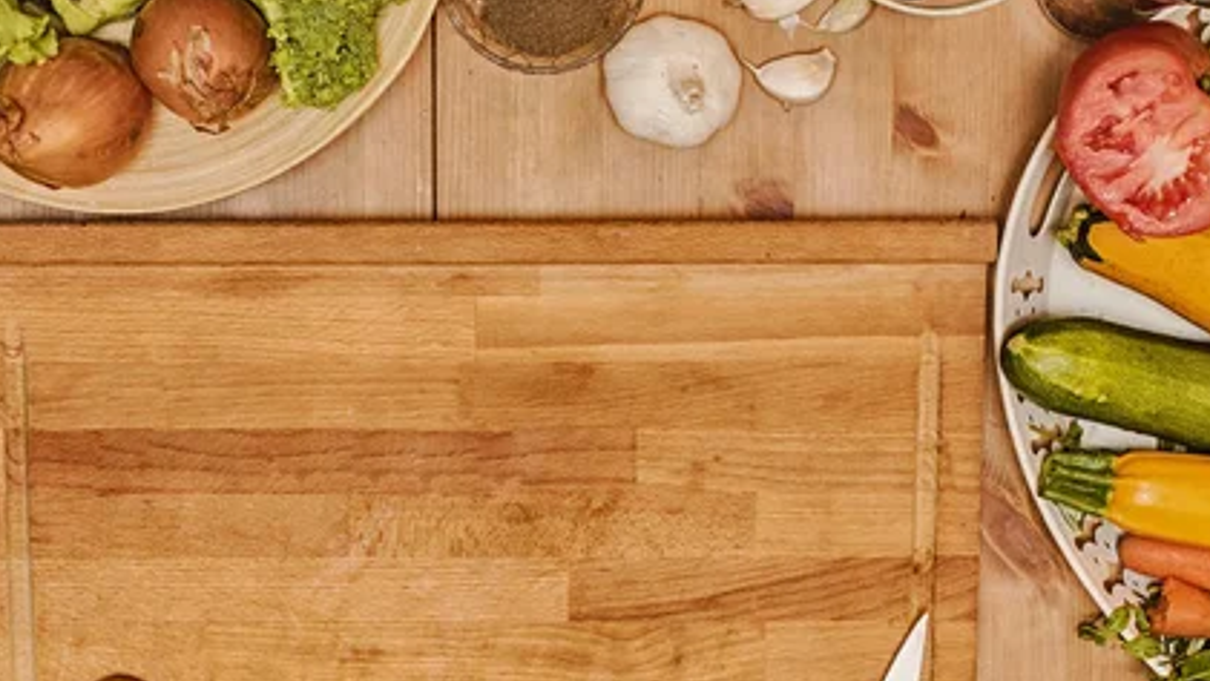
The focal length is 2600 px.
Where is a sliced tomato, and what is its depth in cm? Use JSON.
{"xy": [1156, 133], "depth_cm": 112.4}
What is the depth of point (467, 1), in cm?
118.8
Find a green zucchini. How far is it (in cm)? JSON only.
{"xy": [1151, 383], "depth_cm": 118.1}
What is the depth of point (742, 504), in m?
1.217
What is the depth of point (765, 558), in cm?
122.1
